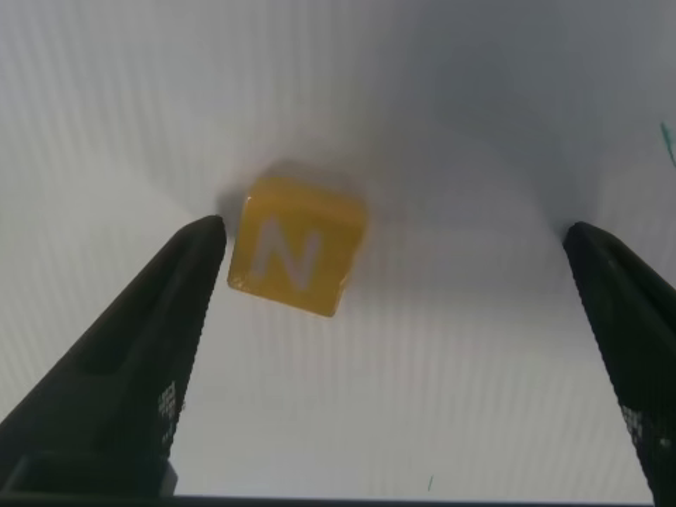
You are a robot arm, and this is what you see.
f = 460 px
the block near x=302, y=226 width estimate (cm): 2.8
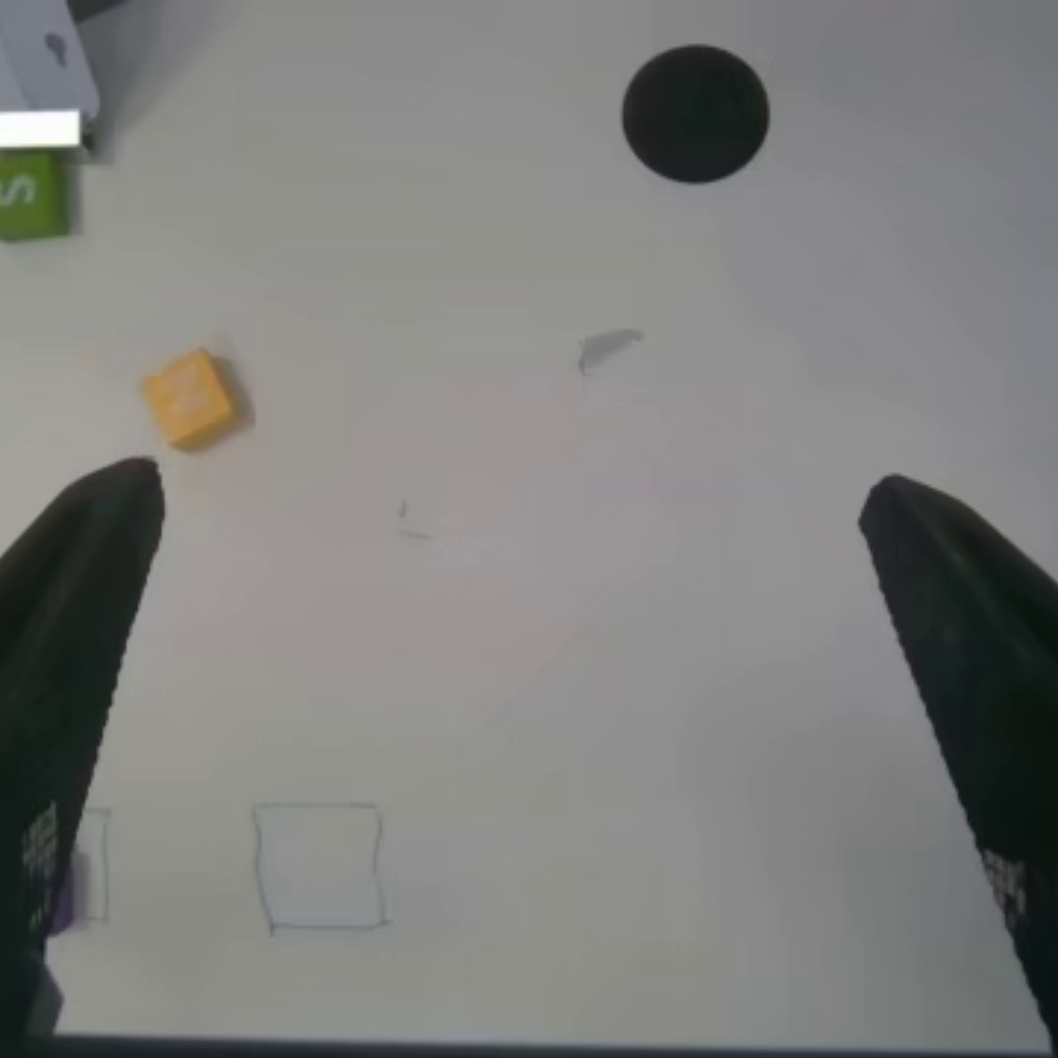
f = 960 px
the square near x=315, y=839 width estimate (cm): 4.7
